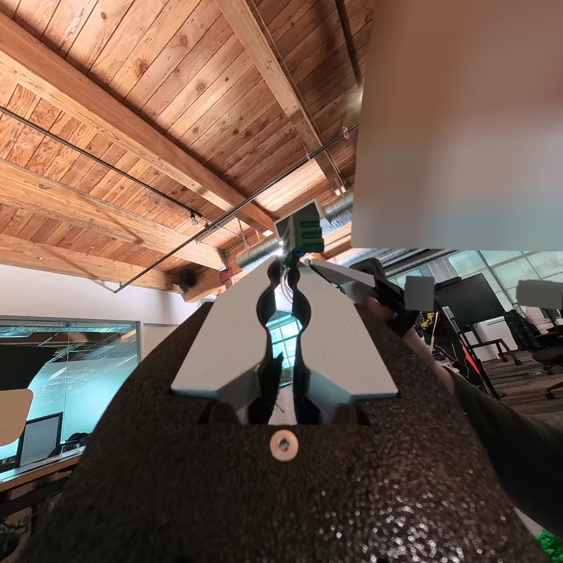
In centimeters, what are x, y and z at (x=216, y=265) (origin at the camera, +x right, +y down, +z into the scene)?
(-118.8, -28.7, 431.9)

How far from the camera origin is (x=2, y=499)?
1048 millimetres

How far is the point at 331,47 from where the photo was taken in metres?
2.069

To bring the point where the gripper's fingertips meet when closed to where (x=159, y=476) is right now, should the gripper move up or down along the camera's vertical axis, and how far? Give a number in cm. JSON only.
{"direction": "down", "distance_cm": 5.2}

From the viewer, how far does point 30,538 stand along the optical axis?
4.1cm

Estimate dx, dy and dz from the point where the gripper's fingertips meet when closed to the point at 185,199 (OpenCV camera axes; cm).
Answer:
(-130.6, -110.0, 305.0)

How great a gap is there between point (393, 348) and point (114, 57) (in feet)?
8.958

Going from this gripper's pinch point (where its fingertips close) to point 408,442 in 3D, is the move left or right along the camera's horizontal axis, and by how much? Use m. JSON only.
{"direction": "right", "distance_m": 0.028}

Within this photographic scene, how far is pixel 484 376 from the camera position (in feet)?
8.869

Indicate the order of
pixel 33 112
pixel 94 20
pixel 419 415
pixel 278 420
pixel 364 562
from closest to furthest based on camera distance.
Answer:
1. pixel 364 562
2. pixel 419 415
3. pixel 278 420
4. pixel 94 20
5. pixel 33 112

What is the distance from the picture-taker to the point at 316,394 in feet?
0.232

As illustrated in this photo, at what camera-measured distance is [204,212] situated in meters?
3.537

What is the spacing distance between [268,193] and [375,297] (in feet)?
11.716

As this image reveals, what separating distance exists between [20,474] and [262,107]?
10.184ft

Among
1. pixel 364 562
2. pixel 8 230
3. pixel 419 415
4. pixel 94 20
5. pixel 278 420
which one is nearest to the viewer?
pixel 364 562

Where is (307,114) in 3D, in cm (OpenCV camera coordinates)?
(28.1, -180.6, 255.4)

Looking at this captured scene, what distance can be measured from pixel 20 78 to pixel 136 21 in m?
0.838

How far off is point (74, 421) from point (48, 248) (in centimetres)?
231.9

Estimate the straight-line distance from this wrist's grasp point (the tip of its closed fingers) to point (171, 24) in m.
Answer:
2.517

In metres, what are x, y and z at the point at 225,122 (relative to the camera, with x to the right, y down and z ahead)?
(-0.567, -1.622, 2.408)

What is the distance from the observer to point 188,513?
0.134 ft

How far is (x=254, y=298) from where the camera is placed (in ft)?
0.320

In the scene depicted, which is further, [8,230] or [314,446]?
[8,230]

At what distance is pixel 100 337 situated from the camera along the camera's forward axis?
3.563 m

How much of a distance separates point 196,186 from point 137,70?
38.69 inches

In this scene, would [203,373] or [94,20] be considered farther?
[94,20]

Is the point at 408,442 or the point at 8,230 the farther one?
the point at 8,230
